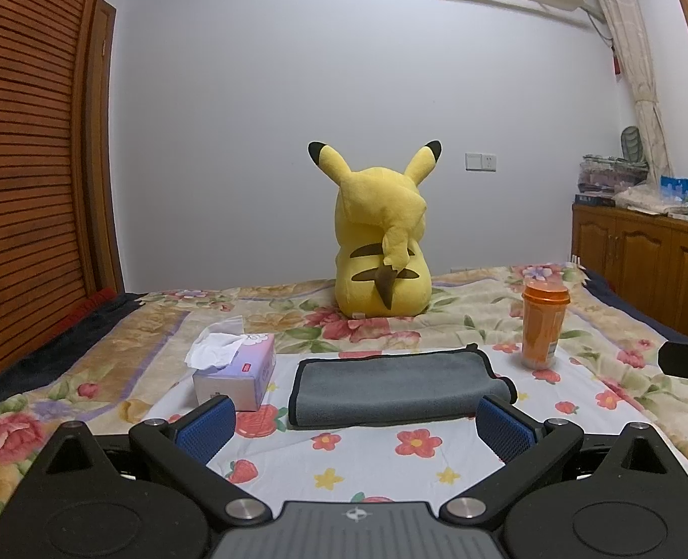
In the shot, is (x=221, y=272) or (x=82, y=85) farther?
(x=221, y=272)

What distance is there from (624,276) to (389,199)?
1389 mm

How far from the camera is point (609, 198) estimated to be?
1514mm

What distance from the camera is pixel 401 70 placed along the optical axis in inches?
65.88

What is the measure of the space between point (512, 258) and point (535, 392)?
5.265 feet

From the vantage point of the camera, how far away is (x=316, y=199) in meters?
1.82

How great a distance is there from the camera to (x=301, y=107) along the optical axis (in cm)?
170.7

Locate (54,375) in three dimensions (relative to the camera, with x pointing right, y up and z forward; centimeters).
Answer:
(-52.9, -15.8, 51.1)

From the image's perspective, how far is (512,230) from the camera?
73.99 inches

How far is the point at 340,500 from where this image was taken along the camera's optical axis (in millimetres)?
314

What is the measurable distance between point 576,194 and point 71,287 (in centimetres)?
233.4

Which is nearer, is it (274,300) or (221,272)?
(274,300)

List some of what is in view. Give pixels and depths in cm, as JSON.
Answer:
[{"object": "bed", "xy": [606, 326], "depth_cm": 72.9}, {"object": "orange cup", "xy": [544, 329], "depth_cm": 52.6}, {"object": "grey towel", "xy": [395, 384], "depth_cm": 51.4}, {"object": "tissue box", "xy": [237, 371], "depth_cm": 47.1}]

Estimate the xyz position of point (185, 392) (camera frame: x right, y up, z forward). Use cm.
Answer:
(-24.6, -16.8, 52.1)

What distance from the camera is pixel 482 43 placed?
1.63 m

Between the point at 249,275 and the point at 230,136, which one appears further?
the point at 249,275

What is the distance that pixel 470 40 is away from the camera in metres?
1.62

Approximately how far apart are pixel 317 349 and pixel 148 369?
334 mm
